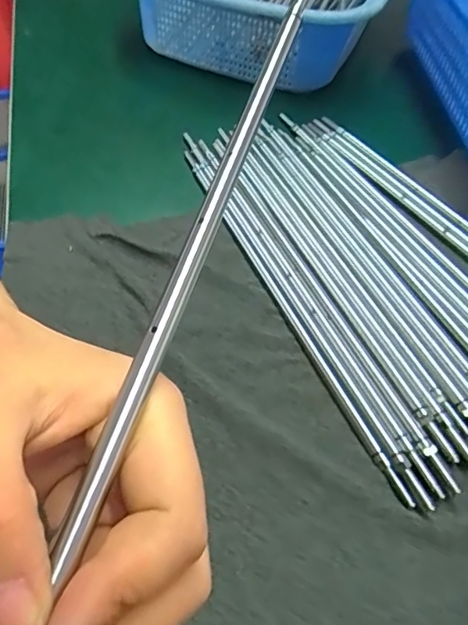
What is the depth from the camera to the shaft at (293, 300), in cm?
33.0
